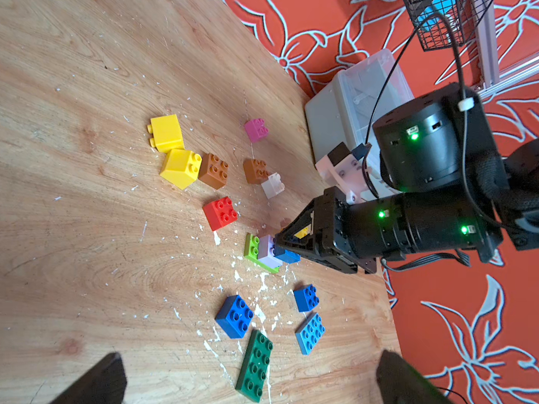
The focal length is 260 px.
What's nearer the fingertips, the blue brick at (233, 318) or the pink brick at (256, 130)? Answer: the blue brick
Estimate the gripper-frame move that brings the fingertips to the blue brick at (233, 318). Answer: left by 16 mm, down by 129 mm, forward by 141 mm
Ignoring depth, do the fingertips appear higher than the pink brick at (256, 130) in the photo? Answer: no
